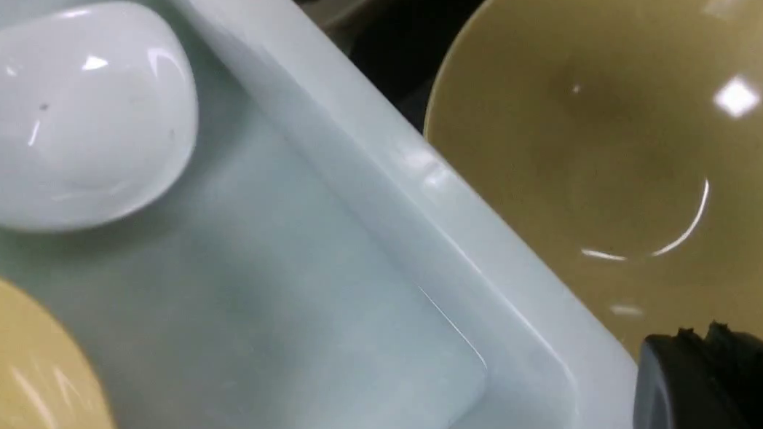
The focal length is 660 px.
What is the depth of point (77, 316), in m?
0.364
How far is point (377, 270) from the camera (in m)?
0.367
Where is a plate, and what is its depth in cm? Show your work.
Pixel: (76, 116)
Endpoints: (89, 4), (89, 227)
Size in pixels = 227 - 4 = 223 px
Real size ≈ 12.6 cm
Depth = focal length * real size / size in pixels = 660 * 12.6 / 223 = 37.3 cm
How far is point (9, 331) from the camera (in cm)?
29.3
